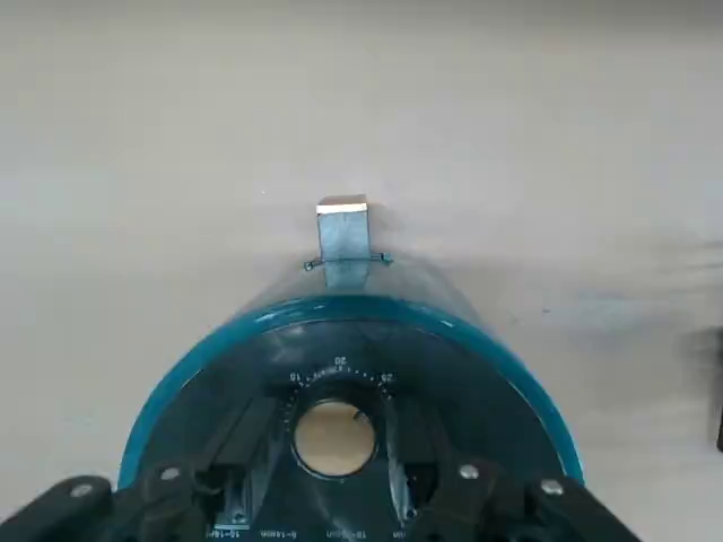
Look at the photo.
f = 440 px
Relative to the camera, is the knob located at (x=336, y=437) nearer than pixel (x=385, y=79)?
yes
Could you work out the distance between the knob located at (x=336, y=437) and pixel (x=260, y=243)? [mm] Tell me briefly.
Looks like 307 millimeters.
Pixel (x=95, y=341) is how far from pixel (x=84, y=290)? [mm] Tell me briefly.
Looks like 55 millimeters.
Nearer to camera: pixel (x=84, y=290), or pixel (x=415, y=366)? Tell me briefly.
pixel (x=415, y=366)
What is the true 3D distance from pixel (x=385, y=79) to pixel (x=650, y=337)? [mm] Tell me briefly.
Around 368 millimeters, point to point.
